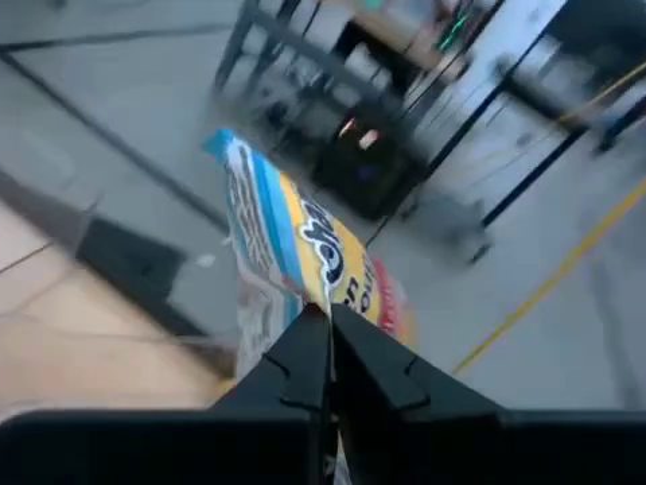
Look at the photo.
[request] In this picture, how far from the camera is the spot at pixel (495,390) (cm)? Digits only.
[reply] 208.6
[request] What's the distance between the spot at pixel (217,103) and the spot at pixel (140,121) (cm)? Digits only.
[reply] 61.1
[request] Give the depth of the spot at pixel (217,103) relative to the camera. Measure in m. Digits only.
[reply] 2.539
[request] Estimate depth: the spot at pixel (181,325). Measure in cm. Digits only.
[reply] 44.1
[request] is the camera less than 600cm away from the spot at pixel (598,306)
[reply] yep
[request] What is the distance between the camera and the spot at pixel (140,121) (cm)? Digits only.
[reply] 204.1
